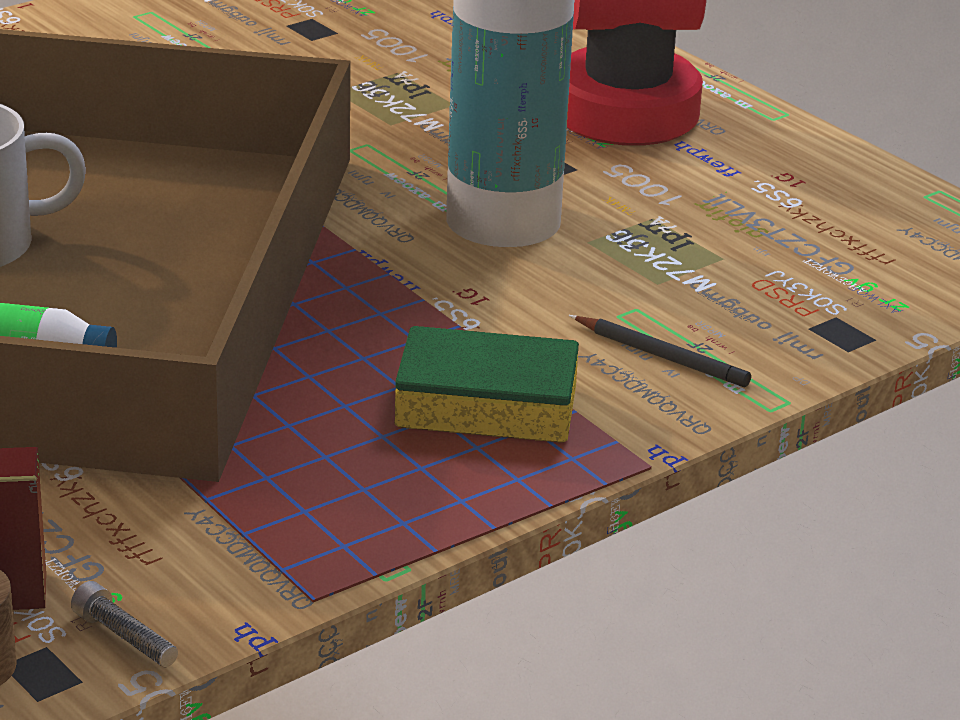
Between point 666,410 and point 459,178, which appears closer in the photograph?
point 666,410

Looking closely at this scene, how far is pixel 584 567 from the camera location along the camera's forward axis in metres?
2.625

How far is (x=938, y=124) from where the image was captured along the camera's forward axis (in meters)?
3.615

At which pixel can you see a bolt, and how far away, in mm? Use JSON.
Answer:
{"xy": [121, 622], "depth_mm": 1198}

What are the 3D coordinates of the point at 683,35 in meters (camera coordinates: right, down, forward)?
(0.324, -0.517, 3.864)

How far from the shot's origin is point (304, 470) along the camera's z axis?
1.340 m

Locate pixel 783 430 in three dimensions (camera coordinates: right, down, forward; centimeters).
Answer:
(17.6, 4.1, 140.8)

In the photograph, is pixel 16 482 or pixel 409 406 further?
pixel 409 406

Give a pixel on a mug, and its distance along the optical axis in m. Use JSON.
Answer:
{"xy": [16, 182], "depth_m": 1.503}

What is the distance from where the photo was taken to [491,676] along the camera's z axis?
2.459m

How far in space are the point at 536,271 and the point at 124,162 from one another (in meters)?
0.305

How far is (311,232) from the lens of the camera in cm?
154.3

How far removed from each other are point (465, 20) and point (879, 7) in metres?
2.599

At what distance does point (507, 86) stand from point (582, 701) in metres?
1.054

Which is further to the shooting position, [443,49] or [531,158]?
[443,49]

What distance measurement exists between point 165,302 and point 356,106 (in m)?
0.316

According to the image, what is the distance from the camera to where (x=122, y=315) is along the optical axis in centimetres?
147.1

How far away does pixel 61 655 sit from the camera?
3.923 feet

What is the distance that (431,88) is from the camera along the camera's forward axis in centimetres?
177.6
